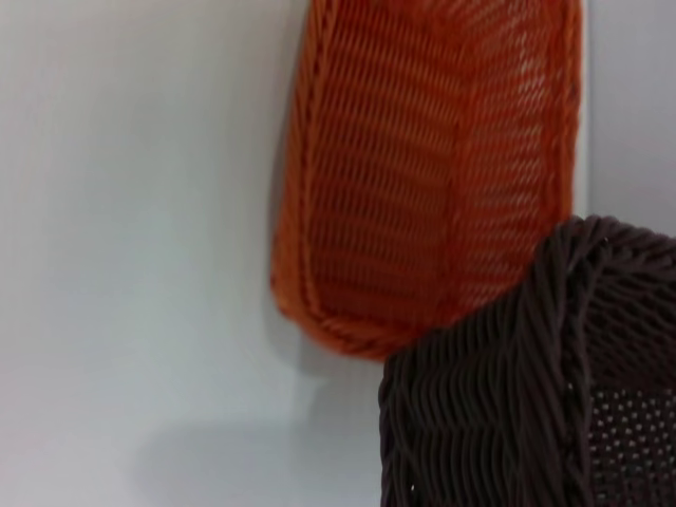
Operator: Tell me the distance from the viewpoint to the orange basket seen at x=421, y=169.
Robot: 18.1 inches
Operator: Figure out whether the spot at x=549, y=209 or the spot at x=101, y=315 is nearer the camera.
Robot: the spot at x=101, y=315
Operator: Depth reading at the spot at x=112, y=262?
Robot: 13.7 inches
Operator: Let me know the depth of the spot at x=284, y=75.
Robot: 16.6 inches
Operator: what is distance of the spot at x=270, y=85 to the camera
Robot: 16.3 inches
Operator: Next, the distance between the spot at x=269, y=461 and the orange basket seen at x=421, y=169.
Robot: 8.8 inches
